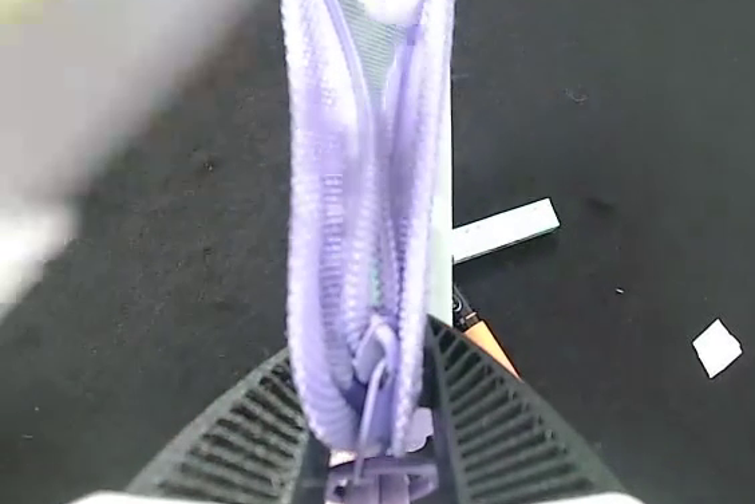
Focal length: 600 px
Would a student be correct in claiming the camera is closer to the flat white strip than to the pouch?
No.
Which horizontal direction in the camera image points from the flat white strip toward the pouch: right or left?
Left.
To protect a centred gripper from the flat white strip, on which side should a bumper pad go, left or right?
Right.
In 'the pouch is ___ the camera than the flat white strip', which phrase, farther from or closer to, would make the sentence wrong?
Farther from.
